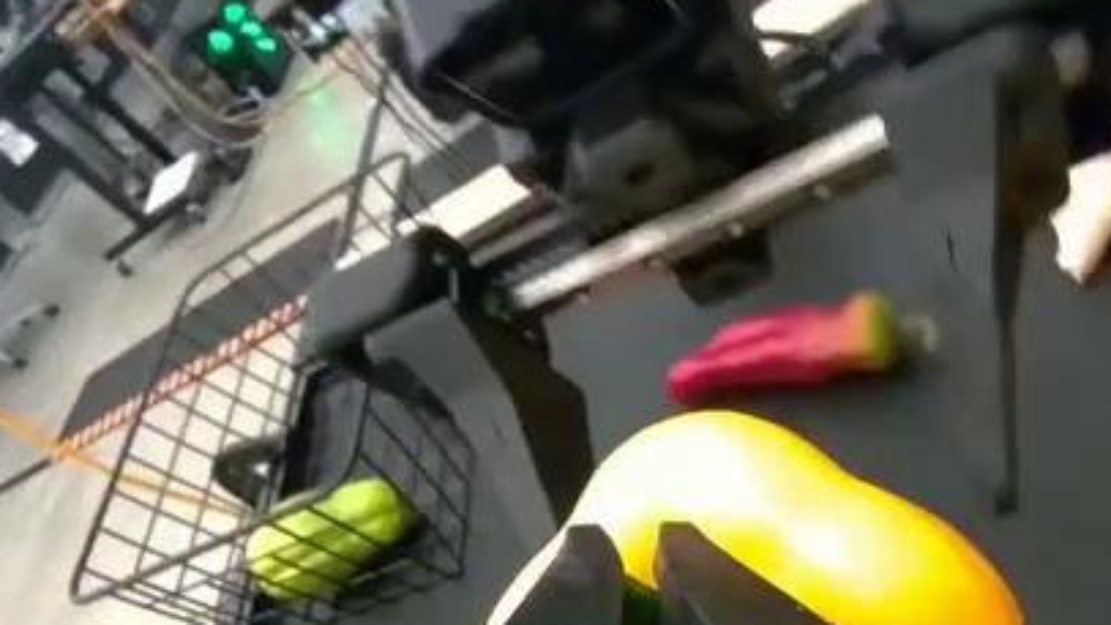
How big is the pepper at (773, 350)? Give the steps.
Real span ≈ 12.3 cm
Edge pixels: (670, 371), (913, 323)
Span in the image = sqrt((913 - 670)^2 + (371 - 323)^2) = 248 px
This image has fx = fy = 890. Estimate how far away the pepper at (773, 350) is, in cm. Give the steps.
Depth = focal length * real span / span in the image = 890 * 12.3 / 248 = 44.1 cm
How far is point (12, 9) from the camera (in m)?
3.752
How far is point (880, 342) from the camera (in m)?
0.404
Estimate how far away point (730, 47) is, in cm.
18.4
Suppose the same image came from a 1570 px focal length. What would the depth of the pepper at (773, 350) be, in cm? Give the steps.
Depth = focal length * real span / span in the image = 1570 * 12.3 / 248 = 77.9 cm
